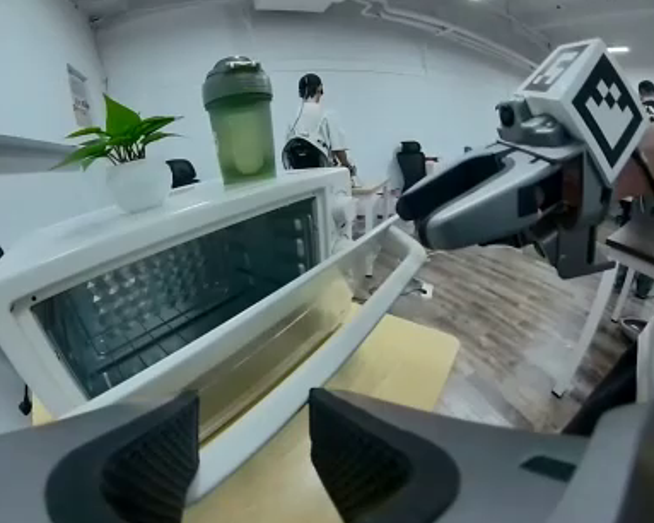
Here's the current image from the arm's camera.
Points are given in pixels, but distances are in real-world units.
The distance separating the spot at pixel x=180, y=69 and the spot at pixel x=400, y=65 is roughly 298 centimeters.
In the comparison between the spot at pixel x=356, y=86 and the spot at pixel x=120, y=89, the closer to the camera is the spot at pixel x=120, y=89.
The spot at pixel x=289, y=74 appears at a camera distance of 278 centimeters.
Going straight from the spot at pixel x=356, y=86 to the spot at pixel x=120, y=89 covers 297 centimeters.
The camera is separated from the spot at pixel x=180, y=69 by 223 centimeters.
